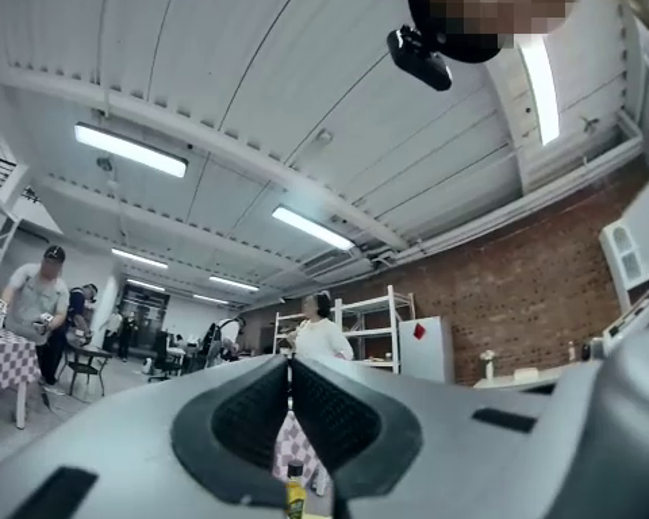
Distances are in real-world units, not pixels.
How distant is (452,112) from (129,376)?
6327 millimetres

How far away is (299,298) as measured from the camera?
480.8 cm

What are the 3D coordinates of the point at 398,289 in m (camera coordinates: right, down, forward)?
(1.153, 0.473, 3.150)

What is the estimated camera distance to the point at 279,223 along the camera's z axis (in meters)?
2.944

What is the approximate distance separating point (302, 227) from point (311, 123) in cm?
115.8

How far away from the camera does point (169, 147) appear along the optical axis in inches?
60.76

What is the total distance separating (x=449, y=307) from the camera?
2.488 meters

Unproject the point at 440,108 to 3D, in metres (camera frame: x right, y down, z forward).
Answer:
(1.053, -1.271, 1.436)

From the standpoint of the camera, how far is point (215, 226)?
115.77 inches

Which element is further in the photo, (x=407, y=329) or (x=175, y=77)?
(x=407, y=329)

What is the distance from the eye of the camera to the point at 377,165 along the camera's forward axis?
2.038 m

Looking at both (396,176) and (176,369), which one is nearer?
(396,176)

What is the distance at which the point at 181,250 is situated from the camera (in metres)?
3.563

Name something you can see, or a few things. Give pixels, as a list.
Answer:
- bottle (295, 493)

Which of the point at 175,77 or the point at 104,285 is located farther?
the point at 104,285

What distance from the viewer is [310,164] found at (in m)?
1.992

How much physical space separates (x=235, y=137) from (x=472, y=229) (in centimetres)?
281.6

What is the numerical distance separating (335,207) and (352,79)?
134.2 cm
